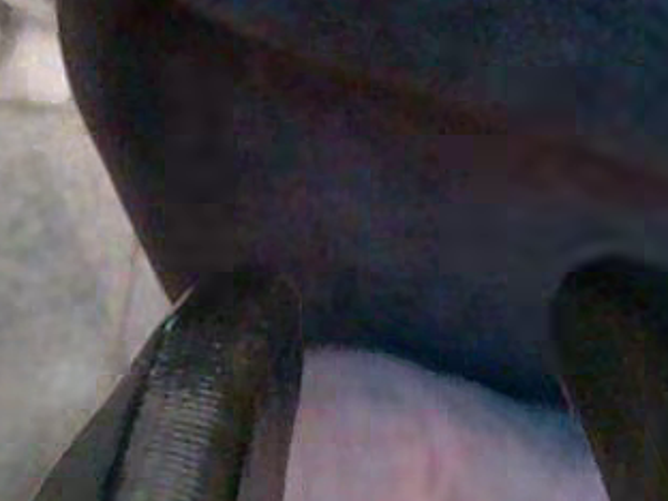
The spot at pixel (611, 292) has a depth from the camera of 0.089 metres.
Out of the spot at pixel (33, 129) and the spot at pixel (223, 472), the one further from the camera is the spot at pixel (33, 129).
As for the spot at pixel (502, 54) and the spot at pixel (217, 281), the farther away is the spot at pixel (502, 54).
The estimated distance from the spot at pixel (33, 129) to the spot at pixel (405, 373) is 0.546 metres.
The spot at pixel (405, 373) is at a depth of 0.295 metres.
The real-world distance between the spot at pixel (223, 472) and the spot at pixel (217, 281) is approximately 0.031 metres.
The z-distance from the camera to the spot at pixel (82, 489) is 0.064 metres.
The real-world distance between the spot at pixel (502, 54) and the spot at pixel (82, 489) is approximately 0.091 metres.
